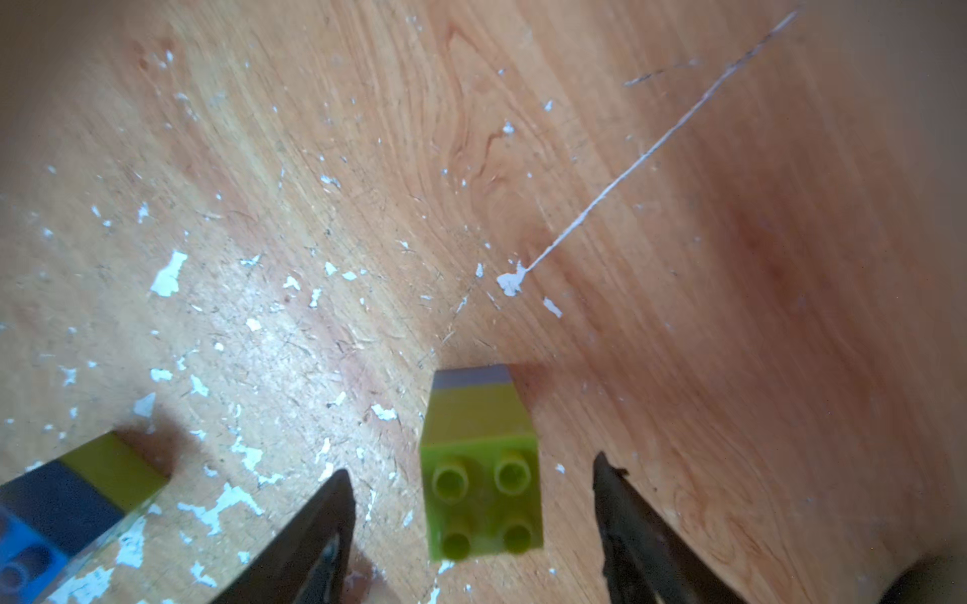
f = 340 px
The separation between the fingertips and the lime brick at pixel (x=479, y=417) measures 1.7 cm.
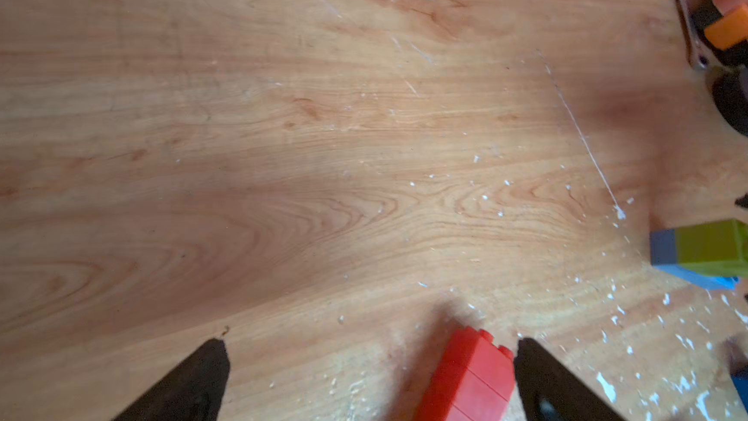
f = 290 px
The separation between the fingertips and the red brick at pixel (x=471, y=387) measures 10.5 cm.
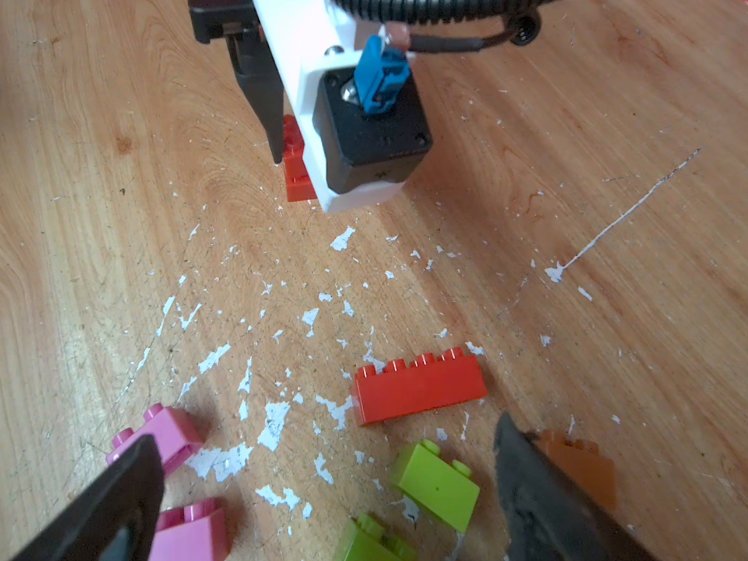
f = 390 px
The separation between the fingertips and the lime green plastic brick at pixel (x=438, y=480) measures 11.1 cm.
